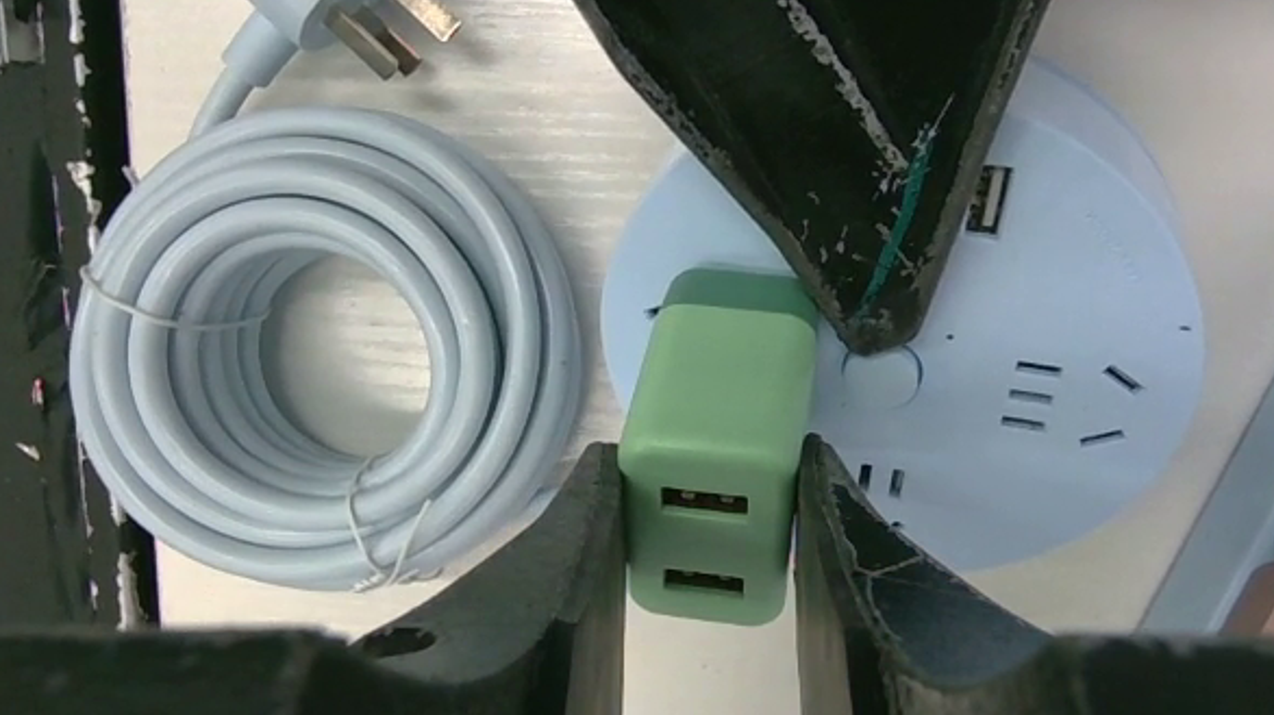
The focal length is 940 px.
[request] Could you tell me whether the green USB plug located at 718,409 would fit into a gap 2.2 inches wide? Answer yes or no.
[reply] Yes.
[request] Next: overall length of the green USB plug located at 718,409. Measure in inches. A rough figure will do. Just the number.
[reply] 2
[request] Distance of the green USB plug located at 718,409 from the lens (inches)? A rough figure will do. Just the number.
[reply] 5
